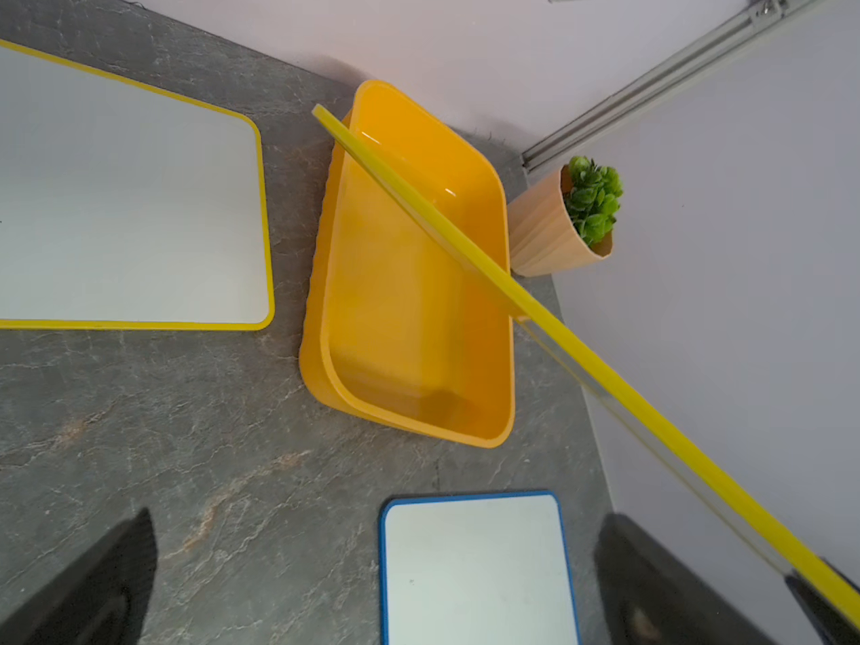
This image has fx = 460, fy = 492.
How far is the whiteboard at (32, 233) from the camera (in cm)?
35.5
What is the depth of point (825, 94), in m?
0.577
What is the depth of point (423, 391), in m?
0.503
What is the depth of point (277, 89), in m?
0.514
